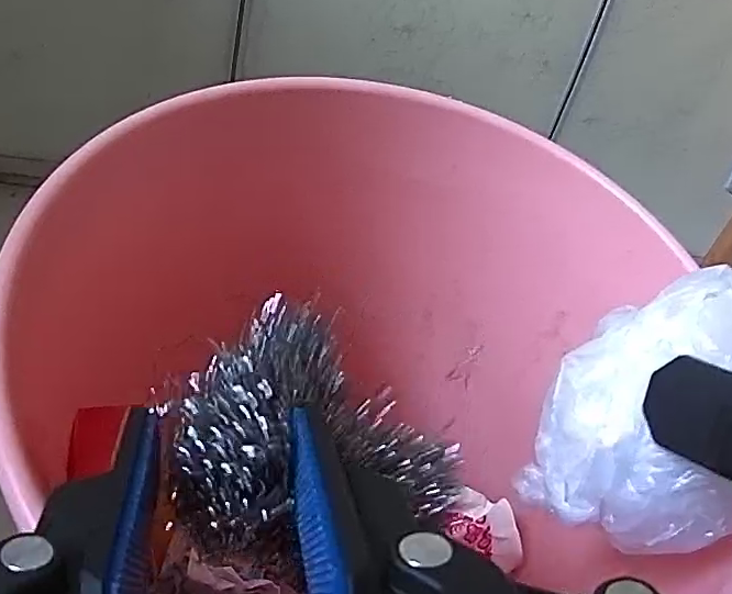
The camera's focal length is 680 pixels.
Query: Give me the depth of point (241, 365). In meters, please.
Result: About 0.134m.
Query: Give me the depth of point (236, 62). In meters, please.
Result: About 0.710m.
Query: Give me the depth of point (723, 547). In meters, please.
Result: About 0.159m.
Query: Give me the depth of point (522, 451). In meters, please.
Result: About 0.294m.
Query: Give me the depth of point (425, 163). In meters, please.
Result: About 0.261m.
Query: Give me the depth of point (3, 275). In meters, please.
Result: About 0.143m.
